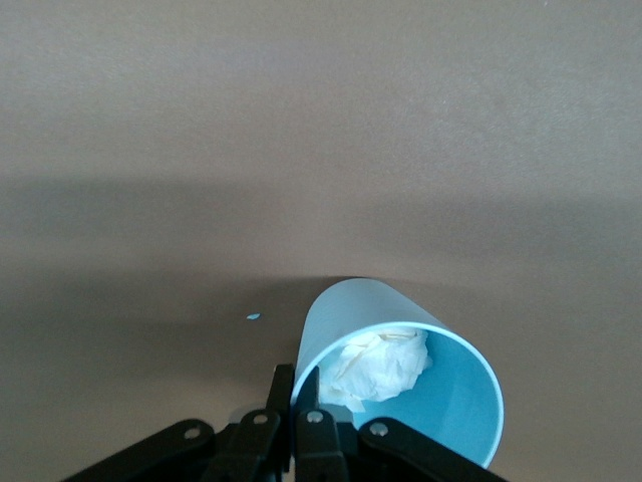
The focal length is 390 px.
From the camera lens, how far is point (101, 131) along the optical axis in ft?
0.621

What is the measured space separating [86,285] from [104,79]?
0.346 feet

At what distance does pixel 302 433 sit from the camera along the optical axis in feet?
0.357

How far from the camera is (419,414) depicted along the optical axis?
17.2 centimetres

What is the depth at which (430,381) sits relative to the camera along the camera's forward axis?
17.7 cm

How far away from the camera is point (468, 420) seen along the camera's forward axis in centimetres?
14.9

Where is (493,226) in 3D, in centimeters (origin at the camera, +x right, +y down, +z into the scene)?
(8.8, -0.8, 20.2)

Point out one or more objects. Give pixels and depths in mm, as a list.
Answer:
- blue cup (447, 393): 165 mm

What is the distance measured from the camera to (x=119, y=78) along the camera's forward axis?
184mm

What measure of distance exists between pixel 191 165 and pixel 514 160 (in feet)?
0.531

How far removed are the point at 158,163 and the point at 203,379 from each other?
0.391ft

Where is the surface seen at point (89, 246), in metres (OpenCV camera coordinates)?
(-0.122, 0.002, 0.201)

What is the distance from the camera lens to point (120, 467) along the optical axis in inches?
3.73

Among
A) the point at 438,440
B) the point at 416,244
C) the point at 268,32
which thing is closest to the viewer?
the point at 438,440

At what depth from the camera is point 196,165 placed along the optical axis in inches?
7.58

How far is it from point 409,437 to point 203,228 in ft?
0.461

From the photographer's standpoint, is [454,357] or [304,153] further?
[304,153]

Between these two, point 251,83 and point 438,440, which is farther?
point 251,83
